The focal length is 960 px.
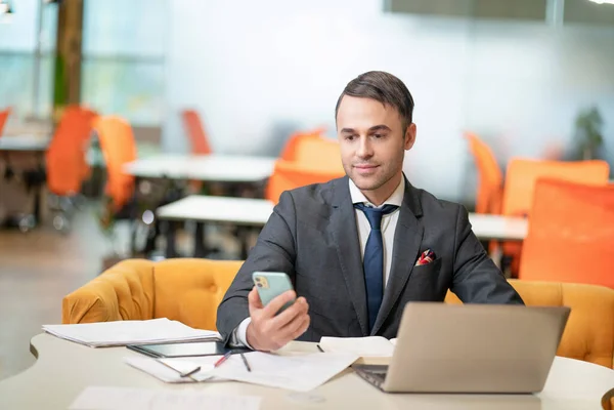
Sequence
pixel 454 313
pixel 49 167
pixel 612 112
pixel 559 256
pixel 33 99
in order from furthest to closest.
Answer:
1. pixel 33 99
2. pixel 49 167
3. pixel 612 112
4. pixel 559 256
5. pixel 454 313

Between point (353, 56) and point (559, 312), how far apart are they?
21.2 ft

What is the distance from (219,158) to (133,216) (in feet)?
5.14

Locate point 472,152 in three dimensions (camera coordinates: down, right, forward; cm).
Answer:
(-44, 137, 796)

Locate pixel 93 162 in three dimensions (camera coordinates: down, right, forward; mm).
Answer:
(-591, -2972, 13344)

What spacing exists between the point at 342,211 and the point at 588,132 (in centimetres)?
554

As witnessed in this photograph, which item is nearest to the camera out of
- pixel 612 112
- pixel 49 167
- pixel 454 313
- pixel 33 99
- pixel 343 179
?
pixel 454 313

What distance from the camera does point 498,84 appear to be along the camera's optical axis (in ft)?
25.7

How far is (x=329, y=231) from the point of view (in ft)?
8.69

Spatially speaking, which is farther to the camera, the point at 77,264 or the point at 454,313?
the point at 77,264

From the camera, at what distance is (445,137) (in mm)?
7973

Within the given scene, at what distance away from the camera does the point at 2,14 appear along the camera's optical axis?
391 cm

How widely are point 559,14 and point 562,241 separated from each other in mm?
3666

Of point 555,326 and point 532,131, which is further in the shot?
point 532,131

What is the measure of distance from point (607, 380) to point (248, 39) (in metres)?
6.53

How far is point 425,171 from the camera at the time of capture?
26.7 ft

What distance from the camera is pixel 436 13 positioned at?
802 centimetres

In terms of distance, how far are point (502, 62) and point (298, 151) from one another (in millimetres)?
2136

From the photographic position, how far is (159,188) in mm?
6992

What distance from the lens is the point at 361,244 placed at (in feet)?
8.67

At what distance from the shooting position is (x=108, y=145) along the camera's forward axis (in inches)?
303

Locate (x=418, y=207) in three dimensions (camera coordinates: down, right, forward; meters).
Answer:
(0.01, 0.31, 2.70)

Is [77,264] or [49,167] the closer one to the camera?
[77,264]
